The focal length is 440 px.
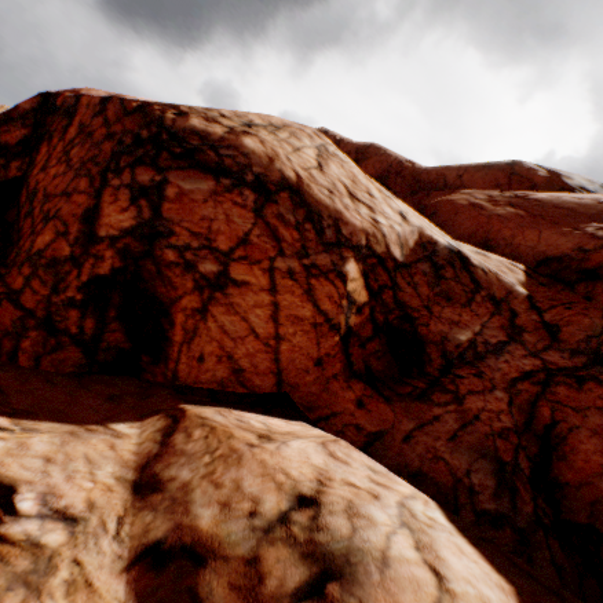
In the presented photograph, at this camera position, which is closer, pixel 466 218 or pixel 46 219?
pixel 46 219

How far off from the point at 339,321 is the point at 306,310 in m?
0.73

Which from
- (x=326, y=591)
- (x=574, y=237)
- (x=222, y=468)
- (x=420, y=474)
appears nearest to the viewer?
(x=326, y=591)

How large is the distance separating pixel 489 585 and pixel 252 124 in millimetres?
9753

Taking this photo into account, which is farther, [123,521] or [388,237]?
[388,237]

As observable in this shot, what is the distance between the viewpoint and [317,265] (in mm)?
8582

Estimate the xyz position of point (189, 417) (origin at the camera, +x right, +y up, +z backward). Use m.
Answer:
(-1.71, -1.79, -6.64)

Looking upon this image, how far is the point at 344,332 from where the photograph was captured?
345 inches

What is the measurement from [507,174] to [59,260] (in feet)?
62.8

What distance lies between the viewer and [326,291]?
8414 millimetres

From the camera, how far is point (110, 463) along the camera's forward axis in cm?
565

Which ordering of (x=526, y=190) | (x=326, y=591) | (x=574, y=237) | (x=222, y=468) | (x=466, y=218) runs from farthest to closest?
(x=526, y=190)
(x=466, y=218)
(x=574, y=237)
(x=222, y=468)
(x=326, y=591)

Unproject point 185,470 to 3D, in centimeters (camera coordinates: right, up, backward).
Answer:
(-148, -215, -549)

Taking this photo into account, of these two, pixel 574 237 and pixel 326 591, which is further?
pixel 574 237

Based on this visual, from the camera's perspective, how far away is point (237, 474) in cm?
528

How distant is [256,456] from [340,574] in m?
1.88

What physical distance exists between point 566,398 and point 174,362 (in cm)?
813

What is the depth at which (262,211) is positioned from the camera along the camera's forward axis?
8703 millimetres

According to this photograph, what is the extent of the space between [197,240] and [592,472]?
8952 millimetres

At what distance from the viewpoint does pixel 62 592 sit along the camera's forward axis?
3.80m

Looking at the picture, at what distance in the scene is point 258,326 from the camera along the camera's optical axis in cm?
826

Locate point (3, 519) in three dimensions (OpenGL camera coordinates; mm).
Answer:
(-3023, -2220, -4373)

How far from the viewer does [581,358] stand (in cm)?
968
